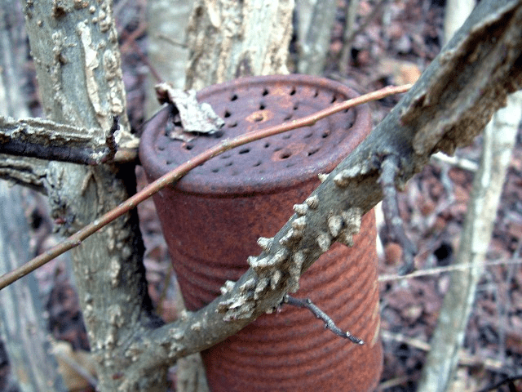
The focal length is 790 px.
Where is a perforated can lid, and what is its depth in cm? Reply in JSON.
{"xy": [268, 151], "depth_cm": 25.0}
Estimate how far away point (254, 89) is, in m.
0.282
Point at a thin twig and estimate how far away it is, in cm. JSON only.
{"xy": [322, 318], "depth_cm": 23.4}
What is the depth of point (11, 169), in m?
0.270
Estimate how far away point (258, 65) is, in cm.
33.2
